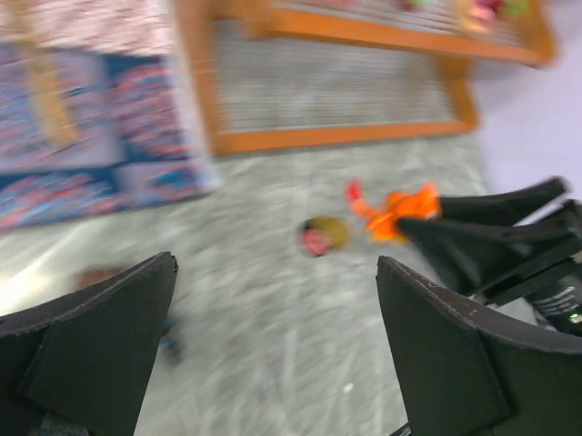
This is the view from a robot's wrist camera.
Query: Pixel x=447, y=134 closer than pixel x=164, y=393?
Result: no
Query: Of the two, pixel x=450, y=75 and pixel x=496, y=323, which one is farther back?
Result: Probably pixel x=450, y=75.
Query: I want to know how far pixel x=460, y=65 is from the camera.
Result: That's 617 millimeters.
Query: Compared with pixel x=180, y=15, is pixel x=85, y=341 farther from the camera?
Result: no
